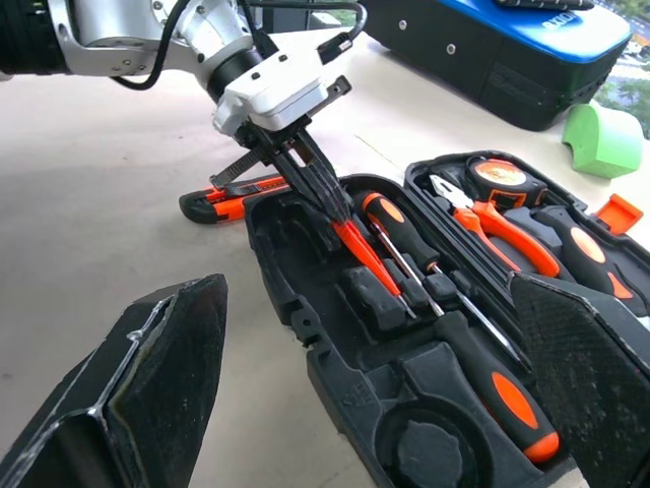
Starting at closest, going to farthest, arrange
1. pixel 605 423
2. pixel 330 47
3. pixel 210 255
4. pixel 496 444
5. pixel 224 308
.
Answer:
pixel 605 423 → pixel 224 308 → pixel 496 444 → pixel 330 47 → pixel 210 255

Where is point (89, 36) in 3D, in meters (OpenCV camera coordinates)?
(-0.135, -0.124, 0.234)

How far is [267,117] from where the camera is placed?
0.225 metres

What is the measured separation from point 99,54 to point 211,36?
0.232ft

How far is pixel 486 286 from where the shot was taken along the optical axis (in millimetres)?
267

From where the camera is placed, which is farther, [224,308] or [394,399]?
[394,399]

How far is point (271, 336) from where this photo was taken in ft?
0.820

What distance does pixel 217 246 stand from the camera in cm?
30.1

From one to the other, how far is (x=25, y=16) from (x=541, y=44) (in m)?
0.479

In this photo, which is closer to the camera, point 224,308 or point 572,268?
point 224,308

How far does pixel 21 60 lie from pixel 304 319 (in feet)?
0.755

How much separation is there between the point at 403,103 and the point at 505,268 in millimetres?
298

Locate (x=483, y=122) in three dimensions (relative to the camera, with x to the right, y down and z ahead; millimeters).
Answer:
(202, -150, 485)

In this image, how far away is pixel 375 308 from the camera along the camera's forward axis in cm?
24.6

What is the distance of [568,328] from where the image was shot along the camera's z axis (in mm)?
77

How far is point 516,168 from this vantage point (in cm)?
37.2

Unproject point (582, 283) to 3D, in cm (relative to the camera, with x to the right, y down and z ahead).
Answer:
(19.2, 2.7, 28.8)

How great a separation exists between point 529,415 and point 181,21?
299 millimetres

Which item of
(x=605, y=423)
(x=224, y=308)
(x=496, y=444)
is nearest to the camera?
(x=605, y=423)

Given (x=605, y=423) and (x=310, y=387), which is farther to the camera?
(x=310, y=387)

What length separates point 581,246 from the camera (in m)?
0.306

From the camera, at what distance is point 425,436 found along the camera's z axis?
0.201 metres

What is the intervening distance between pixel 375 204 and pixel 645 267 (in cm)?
21.2
